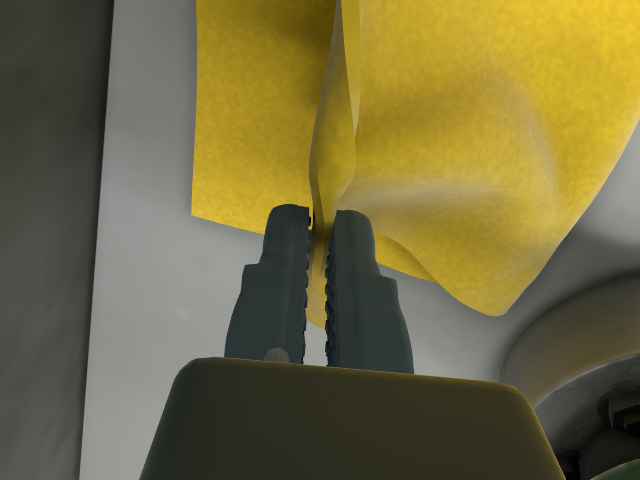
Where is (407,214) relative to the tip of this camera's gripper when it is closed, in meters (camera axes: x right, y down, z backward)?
(0.035, -0.008, -0.056)

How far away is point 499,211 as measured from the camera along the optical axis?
21.1 centimetres

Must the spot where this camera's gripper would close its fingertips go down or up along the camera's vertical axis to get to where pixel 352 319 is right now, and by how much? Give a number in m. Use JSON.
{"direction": "down", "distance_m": 0.018}

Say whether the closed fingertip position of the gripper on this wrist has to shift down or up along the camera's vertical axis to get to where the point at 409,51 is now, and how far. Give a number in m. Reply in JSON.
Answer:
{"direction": "up", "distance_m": 0.056}

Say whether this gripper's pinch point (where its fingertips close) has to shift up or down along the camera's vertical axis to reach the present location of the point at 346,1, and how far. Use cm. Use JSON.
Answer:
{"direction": "up", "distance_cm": 5.5}

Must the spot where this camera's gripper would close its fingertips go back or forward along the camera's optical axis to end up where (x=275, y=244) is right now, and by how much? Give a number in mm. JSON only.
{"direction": "back", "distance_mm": 28}

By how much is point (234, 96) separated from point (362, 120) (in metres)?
0.084

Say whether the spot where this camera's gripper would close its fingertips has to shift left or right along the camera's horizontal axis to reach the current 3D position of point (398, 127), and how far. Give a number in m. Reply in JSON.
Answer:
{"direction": "right", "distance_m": 0.024}

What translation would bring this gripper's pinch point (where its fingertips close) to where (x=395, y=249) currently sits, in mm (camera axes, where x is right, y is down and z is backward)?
(35, 6, -91)

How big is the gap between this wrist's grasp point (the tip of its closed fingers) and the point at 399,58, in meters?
0.060

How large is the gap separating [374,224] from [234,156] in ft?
0.229

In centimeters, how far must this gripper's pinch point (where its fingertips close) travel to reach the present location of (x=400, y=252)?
9.9

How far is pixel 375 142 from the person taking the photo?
16.7 cm

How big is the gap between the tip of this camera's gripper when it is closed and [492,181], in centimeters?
6.5

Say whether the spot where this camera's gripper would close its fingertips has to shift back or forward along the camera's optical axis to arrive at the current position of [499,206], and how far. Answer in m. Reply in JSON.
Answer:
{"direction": "forward", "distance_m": 0.040}

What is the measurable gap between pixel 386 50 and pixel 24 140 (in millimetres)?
130

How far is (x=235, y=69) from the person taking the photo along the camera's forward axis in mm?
228

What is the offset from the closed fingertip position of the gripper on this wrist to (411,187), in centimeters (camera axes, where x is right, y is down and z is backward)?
(3.0, -1.5, -1.5)

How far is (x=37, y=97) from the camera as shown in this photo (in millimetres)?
202

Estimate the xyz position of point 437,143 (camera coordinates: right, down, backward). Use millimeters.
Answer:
(36, -29, -174)
